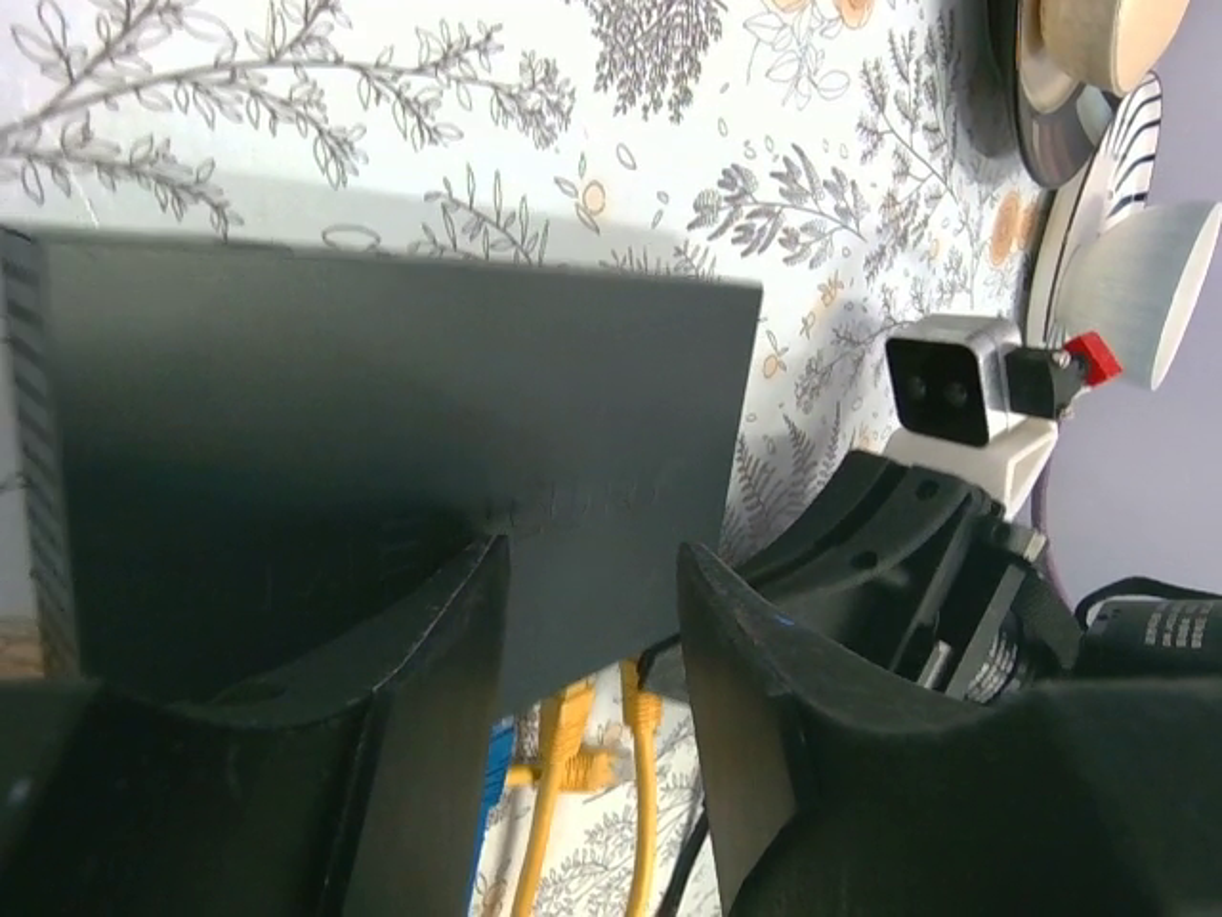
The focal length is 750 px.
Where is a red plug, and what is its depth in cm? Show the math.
Pixel: (1089, 344)
Opposite edges: (1078, 336), (1108, 381)
Apparent span = √((1108 - 1078)² + (381 - 336)²) = 54 px
Real span ≈ 1.8 cm
Distance = focal length · real span / apparent span = 750 · 1.8 / 54 = 25.0 cm
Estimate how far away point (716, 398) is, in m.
0.197
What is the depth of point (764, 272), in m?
0.241
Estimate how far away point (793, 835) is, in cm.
6.3
